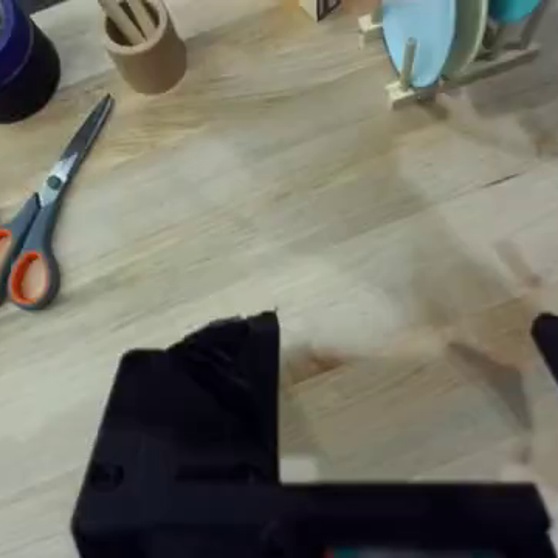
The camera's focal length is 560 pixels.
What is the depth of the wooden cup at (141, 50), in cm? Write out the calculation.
Actual span: about 5.5 cm
Edge pixels: (115, 64), (176, 34)
Span in the image = sqrt((176 - 115)^2 + (64 - 34)^2) = 68 px
Distance = focal length * actual span / span in the image = 560 * 5.5 / 68 = 45.3 cm
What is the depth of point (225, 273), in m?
0.45
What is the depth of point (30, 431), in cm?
44.0
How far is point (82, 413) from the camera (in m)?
0.44
